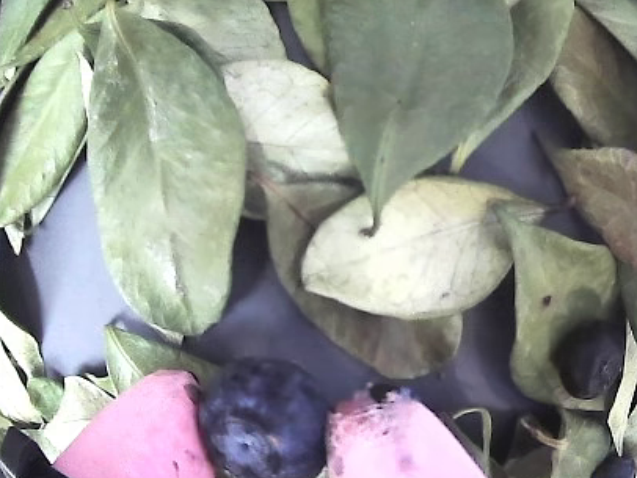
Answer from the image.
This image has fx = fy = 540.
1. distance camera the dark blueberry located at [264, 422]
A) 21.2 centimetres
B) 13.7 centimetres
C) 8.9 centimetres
C
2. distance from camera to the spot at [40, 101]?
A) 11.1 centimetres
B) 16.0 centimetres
A
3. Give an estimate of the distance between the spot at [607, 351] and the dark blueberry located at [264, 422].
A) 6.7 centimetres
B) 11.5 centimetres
A
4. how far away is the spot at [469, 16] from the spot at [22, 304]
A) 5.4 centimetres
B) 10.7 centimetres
B
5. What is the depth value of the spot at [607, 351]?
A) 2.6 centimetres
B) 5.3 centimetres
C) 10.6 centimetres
C
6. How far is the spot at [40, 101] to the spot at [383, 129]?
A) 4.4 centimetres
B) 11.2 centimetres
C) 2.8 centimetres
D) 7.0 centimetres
D
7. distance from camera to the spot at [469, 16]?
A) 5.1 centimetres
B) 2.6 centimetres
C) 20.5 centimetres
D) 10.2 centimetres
D
